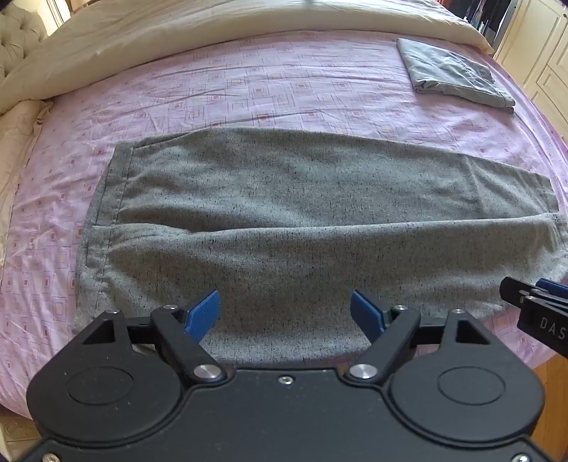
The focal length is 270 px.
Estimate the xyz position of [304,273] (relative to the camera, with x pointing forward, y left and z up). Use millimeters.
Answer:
(301, -19, -45)

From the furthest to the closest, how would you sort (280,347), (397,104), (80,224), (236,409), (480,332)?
(397,104), (80,224), (280,347), (480,332), (236,409)

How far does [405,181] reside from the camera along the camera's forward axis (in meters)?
0.35

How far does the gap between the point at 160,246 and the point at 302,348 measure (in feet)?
0.68

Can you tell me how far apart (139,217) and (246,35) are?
21.14 inches

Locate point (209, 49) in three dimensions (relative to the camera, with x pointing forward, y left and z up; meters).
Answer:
(0.520, 0.195, 0.462)

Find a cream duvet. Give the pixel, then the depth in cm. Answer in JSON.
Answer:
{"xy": [212, 25], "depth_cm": 49.2}

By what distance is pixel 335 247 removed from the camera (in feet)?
1.00

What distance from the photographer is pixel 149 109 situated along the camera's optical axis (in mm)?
433

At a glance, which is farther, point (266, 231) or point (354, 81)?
point (354, 81)

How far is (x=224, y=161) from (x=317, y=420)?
360 mm

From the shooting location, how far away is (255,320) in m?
0.28

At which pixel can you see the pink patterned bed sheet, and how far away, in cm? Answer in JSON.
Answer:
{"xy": [248, 92], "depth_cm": 43.2}

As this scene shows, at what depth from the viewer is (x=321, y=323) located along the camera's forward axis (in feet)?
0.93

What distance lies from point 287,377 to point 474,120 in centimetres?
59.0

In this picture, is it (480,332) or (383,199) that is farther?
(383,199)

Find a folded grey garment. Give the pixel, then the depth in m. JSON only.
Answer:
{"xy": [454, 76], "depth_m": 0.434}

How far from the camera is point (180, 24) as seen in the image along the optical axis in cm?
48.4

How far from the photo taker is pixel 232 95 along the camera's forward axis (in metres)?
0.43

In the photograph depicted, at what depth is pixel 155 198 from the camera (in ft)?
1.10
